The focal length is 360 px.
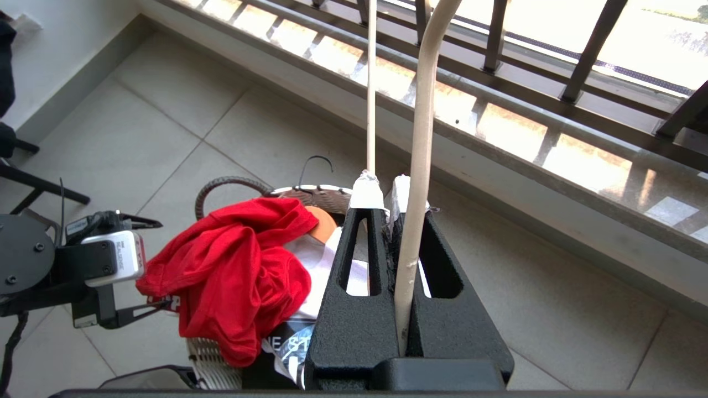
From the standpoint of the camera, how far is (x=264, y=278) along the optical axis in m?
0.430

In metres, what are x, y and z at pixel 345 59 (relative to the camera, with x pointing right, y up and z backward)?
(-0.023, 0.284, -0.727)

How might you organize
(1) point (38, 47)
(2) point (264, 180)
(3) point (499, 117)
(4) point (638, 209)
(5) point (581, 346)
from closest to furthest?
(4) point (638, 209) < (3) point (499, 117) < (5) point (581, 346) < (2) point (264, 180) < (1) point (38, 47)

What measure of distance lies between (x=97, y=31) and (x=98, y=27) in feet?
0.040

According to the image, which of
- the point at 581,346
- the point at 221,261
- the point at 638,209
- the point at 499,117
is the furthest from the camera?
the point at 581,346

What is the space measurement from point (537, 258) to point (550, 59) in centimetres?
40.8

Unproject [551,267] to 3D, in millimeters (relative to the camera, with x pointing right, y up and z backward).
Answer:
(408, -142, -749)

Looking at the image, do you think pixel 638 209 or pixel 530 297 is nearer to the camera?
pixel 638 209

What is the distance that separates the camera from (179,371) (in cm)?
59.3

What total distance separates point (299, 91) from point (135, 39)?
0.856 m

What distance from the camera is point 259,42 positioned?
0.819 m

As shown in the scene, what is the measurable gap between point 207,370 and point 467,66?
610mm

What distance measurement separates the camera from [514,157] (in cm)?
56.9

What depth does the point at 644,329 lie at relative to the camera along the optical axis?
66.9cm

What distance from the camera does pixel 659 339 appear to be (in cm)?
65.8

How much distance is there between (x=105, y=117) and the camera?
1263mm

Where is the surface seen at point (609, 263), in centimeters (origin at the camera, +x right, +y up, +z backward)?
(48.4, -12.2, -68.3)

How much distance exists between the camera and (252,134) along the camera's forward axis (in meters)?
1.073

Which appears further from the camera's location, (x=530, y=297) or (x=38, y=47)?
(x=38, y=47)

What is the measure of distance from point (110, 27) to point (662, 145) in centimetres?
161.4

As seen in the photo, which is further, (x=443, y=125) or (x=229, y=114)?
(x=229, y=114)

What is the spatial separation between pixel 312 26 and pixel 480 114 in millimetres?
418

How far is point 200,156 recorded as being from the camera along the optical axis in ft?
3.574
